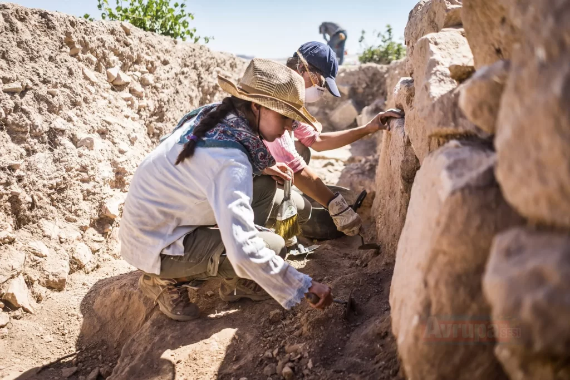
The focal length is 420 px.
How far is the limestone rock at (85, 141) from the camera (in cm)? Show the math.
Endpoints: (76, 142), (95, 142)
True span ≈ 12.8 cm
Span in the image = 95 − 76 = 19 px
Distance from the camera = focal length × true span / span in the image = 420 × 12.8 / 19 = 282.9 cm
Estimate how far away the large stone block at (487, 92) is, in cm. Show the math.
Endpoints: (504, 60), (487, 133)
True span ≈ 19.8 cm
Span in the image = √((504 − 487)² + (133 − 60)²) = 75 px
Distance from the camera = focal length × true span / span in the image = 420 × 19.8 / 75 = 110.9 cm
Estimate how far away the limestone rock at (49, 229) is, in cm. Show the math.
Endpoints: (49, 221), (50, 239)
True span ≈ 11.3 cm
Span in the image = √((50 − 49)² + (239 − 221)²) = 18 px
Distance from the camera = focal length × true span / span in the image = 420 × 11.3 / 18 = 263.7 cm
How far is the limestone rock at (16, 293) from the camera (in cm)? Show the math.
Endpoints: (20, 274), (20, 308)
True span ≈ 19.3 cm
Span in the image = 308 − 274 = 34 px
Distance from the camera = focal length × true span / span in the image = 420 × 19.3 / 34 = 238.4 cm
